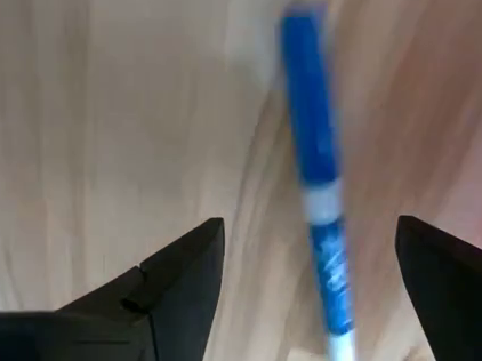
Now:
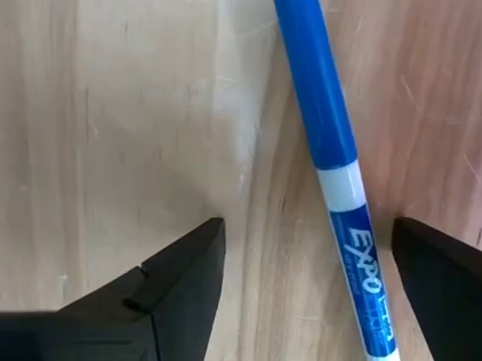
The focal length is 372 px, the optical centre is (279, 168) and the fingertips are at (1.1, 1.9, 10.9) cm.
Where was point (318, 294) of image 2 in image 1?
[291, 277]
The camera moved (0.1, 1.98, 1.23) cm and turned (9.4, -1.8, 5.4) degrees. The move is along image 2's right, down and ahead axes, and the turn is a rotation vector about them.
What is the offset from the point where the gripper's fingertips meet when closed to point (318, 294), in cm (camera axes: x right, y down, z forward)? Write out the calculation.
Match in image 1: (291, 277)
Lens distortion: small
With the camera's turn undone = (291, 277) rotated by (-9.4, 1.8, -5.4) degrees = (318, 345)
Shift in y = 345 − 294 = 51 px
Pixels from centre = 345 − 168 = 177 px
Depth = (focal length × move down − pixels from centre × move ahead) / shift = (372 × 1.98 − 177 × 1.23) / 51 = (736.56 − 217.71) / 51 = 518.85 / 51 = 10.2 cm
Right of the camera = (x − centre x) × depth / focal length = (318 − 279) × 10.2 / 372 = 1.1 cm
Down from the camera = (y − centre y) × depth / focal length = (294 − 168) × 10.2 / 372 = 3.5 cm
Offset = (right, down, depth) − fingertips = (1.1, 3.5, 10.2) − (1.1, 1.9, 10.9) = (0.0, 1.6, -0.7) cm
Between the fingers? maybe
